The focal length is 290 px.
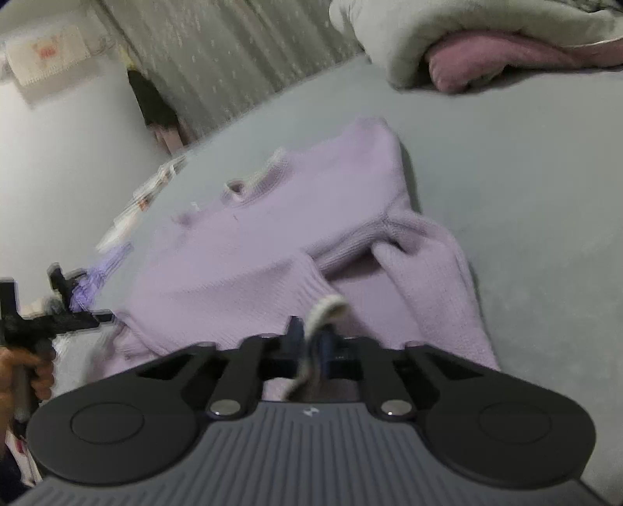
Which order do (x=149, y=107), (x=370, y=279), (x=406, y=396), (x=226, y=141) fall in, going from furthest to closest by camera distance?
(x=149, y=107) > (x=226, y=141) > (x=370, y=279) > (x=406, y=396)

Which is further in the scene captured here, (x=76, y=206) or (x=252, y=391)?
(x=76, y=206)

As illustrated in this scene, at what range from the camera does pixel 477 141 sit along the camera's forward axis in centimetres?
25.0

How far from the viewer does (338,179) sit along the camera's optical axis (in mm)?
277

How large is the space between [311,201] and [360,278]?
103 millimetres

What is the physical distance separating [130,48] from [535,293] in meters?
3.207

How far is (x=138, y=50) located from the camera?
182.8 cm

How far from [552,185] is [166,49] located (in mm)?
2887

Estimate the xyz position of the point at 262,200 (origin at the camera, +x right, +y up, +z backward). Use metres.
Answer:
(-0.064, 0.066, -0.344)

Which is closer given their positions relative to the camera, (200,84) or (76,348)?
(76,348)

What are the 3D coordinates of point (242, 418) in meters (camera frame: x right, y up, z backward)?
(-0.016, -0.035, -0.054)

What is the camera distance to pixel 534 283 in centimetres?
13.6

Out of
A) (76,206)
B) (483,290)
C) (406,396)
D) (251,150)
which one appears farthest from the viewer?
(76,206)

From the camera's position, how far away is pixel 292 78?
2068 mm

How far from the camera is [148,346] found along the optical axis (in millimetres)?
218

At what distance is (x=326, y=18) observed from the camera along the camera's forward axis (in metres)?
1.677

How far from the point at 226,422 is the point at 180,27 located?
2.833m

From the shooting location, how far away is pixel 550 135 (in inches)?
7.76

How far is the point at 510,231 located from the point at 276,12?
242.9cm

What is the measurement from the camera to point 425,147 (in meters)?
0.291

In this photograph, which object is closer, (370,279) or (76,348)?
(370,279)

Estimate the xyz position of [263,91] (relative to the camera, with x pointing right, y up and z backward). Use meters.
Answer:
(-0.439, 1.390, -2.162)

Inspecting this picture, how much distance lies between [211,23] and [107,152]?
4.440 feet
